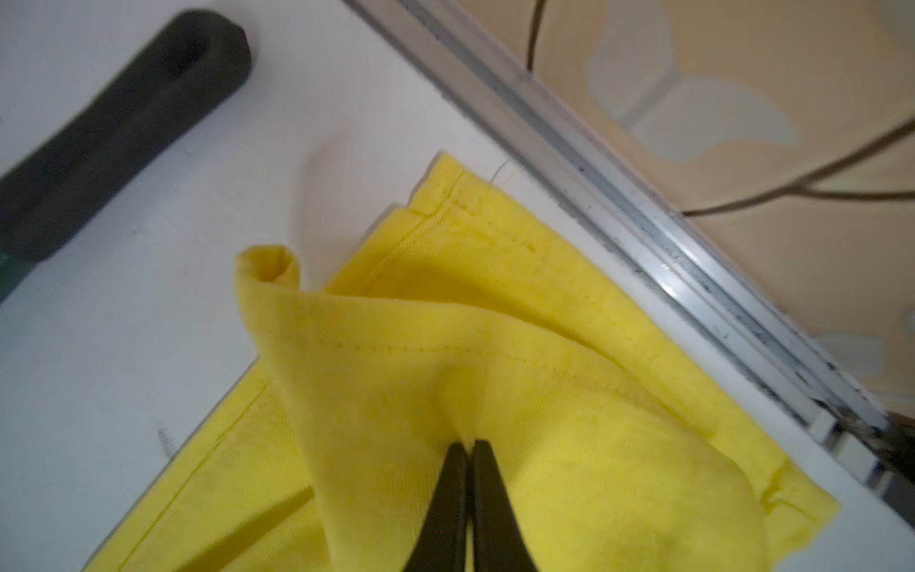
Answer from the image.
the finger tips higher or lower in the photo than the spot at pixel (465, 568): higher
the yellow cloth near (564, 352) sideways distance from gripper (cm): right 4
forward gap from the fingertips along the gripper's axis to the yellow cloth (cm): 4
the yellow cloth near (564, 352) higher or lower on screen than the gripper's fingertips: higher
